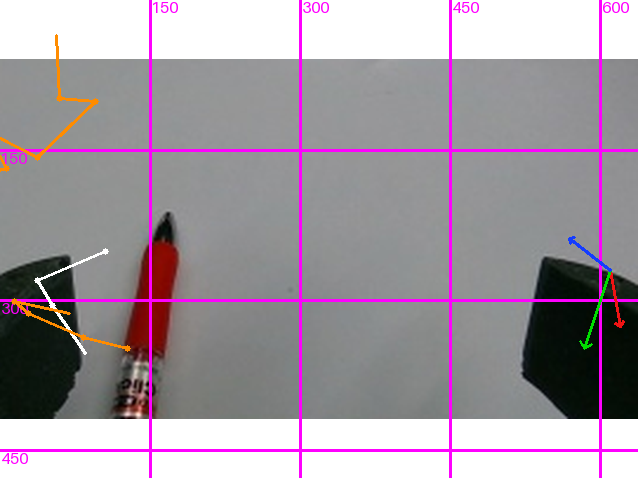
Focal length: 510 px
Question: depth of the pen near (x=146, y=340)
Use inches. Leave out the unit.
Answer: 5.5

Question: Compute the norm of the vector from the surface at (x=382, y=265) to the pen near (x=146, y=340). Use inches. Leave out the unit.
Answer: 3.4

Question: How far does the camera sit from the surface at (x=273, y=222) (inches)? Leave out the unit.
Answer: 7.5

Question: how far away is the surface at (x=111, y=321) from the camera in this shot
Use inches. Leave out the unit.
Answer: 6.0

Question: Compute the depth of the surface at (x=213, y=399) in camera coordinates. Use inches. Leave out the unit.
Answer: 5.7

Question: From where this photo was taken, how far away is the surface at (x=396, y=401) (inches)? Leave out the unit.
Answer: 6.1

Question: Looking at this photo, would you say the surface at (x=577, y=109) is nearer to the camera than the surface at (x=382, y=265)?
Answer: no

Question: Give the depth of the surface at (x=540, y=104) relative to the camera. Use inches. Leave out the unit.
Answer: 10.6

